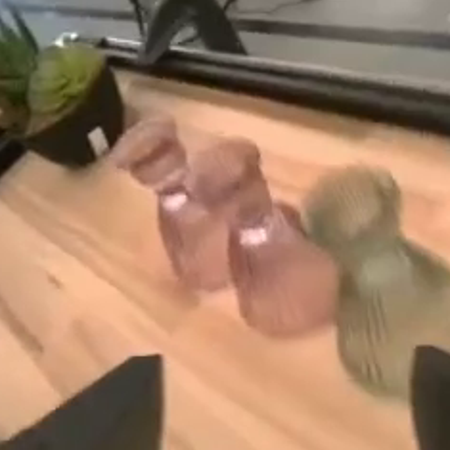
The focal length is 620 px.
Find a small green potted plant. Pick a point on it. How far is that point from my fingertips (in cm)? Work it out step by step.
Where the fingertips would meet: pixel (294, 373), depth ≈ 10.9 cm
Small green potted plant: pixel (50, 89), depth ≈ 50.0 cm
Forward = object depth − fingertip depth = 50.0 − 10.9 = 39.1 cm
Right of the fingertips ≈ -15.9 cm
Down from the fingertips ≈ -16.3 cm
Distance = √(forward² + right² + down²) = √(39.1² + (-15.9)² + (-16.3)²) = 45.2 cm
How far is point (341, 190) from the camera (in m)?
0.237
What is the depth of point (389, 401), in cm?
27.5
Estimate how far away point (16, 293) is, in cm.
47.1
